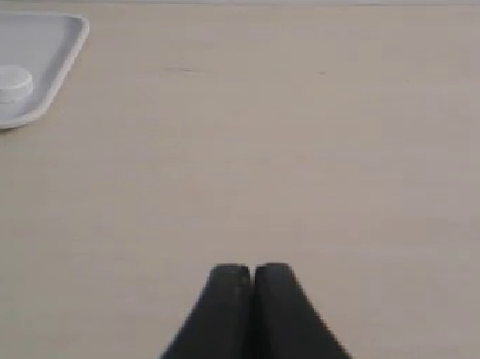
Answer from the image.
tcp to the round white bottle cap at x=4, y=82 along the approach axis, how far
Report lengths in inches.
15.9 in

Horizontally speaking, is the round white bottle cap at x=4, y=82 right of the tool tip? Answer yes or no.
no

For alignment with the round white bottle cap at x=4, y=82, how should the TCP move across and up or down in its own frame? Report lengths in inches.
7.1 in left and 3.1 in down

